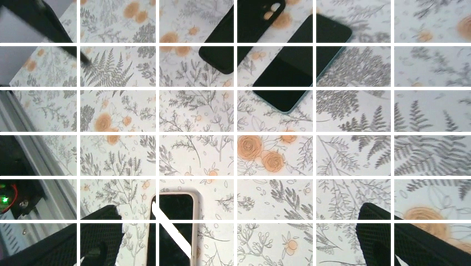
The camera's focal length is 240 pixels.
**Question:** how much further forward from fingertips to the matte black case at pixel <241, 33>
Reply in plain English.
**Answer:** 34.2 cm forward.

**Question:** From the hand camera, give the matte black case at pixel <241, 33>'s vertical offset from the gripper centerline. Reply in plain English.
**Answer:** Target offset 5.6 cm up.

